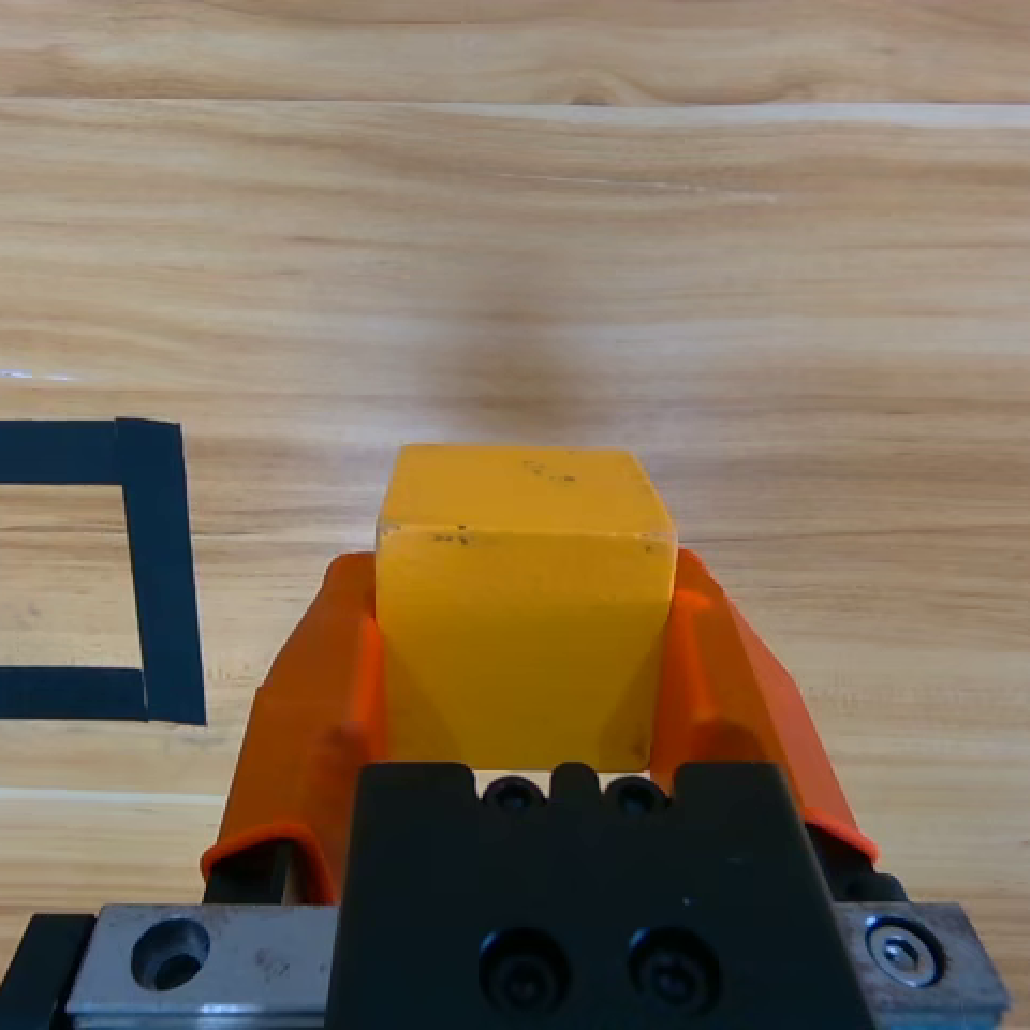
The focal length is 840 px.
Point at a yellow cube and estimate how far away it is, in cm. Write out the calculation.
Position in the image: (524, 556)
Edge pixels: (377, 603), (667, 611)
Apparent span = sqrt((667 - 377)**2 + (611 - 603)**2) = 290 px
Physical span ~ 4.1 cm
Depth = focal length * physical span / apparent span = 840 * 4.1 / 290 = 11.9 cm
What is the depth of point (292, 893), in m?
0.083
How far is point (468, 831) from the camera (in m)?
0.074
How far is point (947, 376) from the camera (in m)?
0.239
